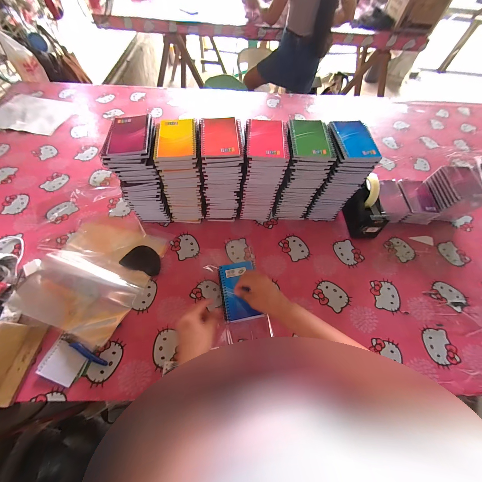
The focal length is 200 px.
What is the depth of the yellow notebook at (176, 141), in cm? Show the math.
Opposite edges: (176, 119), (176, 158)
Real span ≈ 8.8 cm
Apparent span = 158 - 119 = 39 px
Distance = focal length · real span / apparent span = 200 · 8.8 / 39 = 45.1 cm
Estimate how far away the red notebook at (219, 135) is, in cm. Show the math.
Opposite edges: (200, 137), (239, 137)
Real span ≈ 8.7 cm
Apparent span = 239 - 200 = 39 px
Distance = focal length · real span / apparent span = 200 · 8.7 / 39 = 44.6 cm
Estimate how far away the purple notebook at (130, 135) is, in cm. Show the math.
Opposite edges: (106, 136), (150, 136)
Real span ≈ 10.0 cm
Apparent span = 150 - 106 = 44 px
Distance = focal length · real span / apparent span = 200 · 10.0 / 44 = 45.5 cm
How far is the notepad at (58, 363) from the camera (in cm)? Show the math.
Opposite edges: (68, 343), (41, 377)
Real span ≈ 9.4 cm
Apparent span = √((68 - 41)² + (377 - 343)²) = 43 px
Distance = focal length · real span / apparent span = 200 · 9.4 / 43 = 43.7 cm
